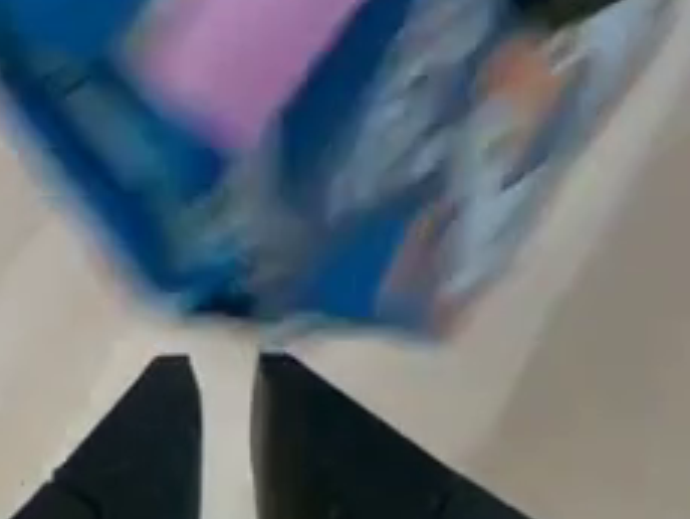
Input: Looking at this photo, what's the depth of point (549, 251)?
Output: Approx. 26.7 centimetres
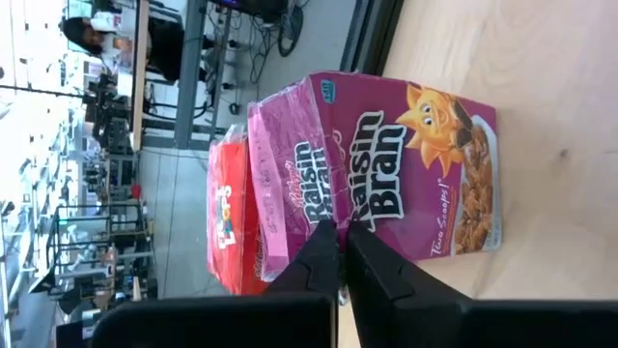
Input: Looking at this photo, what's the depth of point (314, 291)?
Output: Approx. 6.1 centimetres
